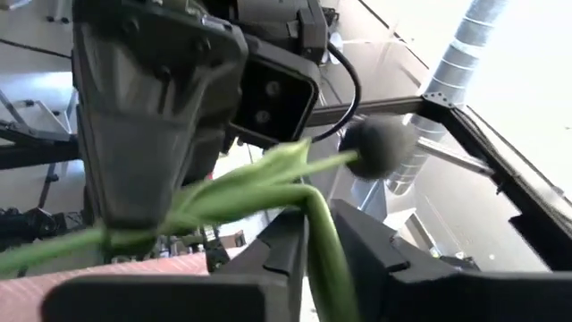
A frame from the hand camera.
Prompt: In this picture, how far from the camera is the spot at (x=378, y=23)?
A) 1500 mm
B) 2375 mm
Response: B

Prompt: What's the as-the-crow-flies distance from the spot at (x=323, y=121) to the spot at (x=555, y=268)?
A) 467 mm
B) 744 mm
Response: A

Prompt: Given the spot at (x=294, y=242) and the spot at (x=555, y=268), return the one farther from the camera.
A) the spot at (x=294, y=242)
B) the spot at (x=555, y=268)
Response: B

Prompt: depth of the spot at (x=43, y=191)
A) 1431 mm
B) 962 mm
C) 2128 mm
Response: C

